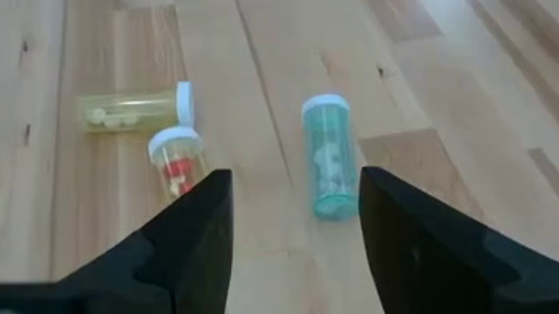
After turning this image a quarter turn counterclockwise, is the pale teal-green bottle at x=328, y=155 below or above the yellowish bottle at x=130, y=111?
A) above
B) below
A)
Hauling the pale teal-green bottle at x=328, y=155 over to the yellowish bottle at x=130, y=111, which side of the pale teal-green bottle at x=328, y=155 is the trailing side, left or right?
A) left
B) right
B)
